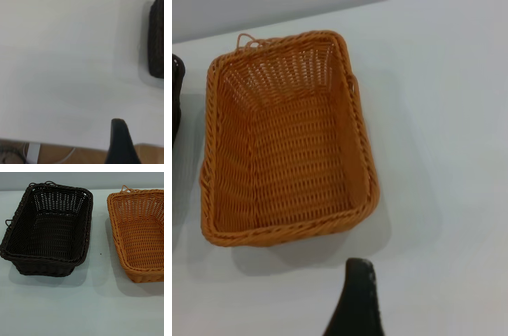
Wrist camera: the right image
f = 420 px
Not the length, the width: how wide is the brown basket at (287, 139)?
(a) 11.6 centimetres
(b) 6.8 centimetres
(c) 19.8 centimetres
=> (c)
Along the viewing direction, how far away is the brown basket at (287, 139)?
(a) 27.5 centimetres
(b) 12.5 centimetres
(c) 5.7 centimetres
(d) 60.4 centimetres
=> (d)
